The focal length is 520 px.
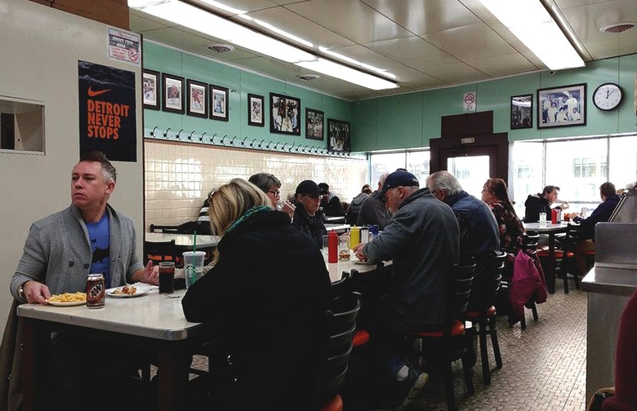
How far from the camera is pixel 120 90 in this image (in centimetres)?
363

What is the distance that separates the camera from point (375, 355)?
3.44 m

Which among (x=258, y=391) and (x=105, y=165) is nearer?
(x=258, y=391)

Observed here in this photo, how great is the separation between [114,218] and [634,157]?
8526mm

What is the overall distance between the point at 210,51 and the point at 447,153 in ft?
16.4

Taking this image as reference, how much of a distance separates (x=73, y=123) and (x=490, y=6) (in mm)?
4534

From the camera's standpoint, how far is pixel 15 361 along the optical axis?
2.40m

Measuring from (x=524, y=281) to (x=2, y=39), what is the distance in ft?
14.4

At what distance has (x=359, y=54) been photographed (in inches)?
308

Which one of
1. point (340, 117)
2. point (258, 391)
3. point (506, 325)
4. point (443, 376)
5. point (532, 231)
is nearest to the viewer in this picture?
point (258, 391)

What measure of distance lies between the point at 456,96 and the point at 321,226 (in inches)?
238

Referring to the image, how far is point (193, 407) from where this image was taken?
2.12 meters

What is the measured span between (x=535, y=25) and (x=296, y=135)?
15.1ft

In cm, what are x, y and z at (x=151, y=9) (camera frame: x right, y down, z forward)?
(-180, -212, 566)

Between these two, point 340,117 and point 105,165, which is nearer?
point 105,165

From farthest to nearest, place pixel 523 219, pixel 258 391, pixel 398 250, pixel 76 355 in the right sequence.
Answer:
pixel 523 219, pixel 398 250, pixel 76 355, pixel 258 391

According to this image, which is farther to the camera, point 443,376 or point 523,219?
point 523,219

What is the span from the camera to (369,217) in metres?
6.00

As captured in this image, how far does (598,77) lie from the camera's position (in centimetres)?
851

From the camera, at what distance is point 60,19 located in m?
3.28

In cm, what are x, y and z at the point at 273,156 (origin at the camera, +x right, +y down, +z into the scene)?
(-78, -86, 915)

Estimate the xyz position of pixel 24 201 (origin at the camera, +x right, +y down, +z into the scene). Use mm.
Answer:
(-1746, -22, 3113)

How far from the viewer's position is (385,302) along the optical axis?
3.48 metres
